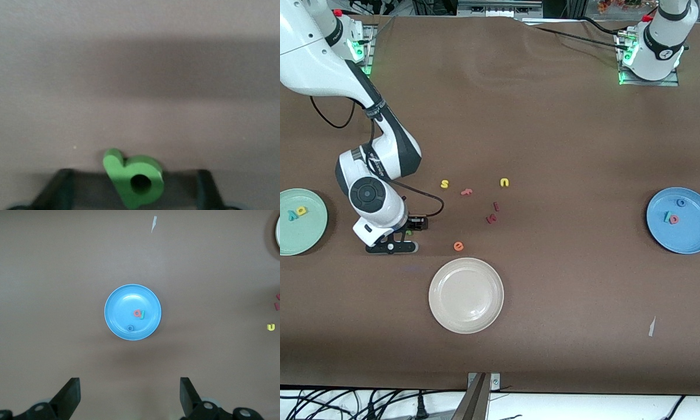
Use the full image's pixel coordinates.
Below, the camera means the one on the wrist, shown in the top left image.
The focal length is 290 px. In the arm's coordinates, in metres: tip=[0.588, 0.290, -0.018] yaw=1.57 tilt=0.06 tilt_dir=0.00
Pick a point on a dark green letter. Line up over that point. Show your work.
Dark green letter: pixel (137, 179)
Going straight down, the gripper lands at: (136, 183)
Error right in the picture ~ 0.001 m
Error up in the picture ~ 0.009 m
Picture right, in the arm's axes = (cos(yaw), sin(yaw)) = (cos(1.57), sin(1.57)) = (0.001, 1.000)
Picture up, in the arm's axes = (-sin(yaw), cos(yaw)) = (-1.000, 0.001)
Move = error right * picture right + error up * picture up = 0.001 * (0.001, 1.000) + 0.009 * (-1.000, 0.001) = (-0.009, 0.001) m
Target = tip + move = (0.588, 0.290) + (-0.009, 0.001) = (0.579, 0.291) m
Length of the move = sqrt((-0.009)**2 + 0.001**2) = 0.009 m
Lined up to begin with (within 0.02 m)? 0.009 < 0.02, so yes
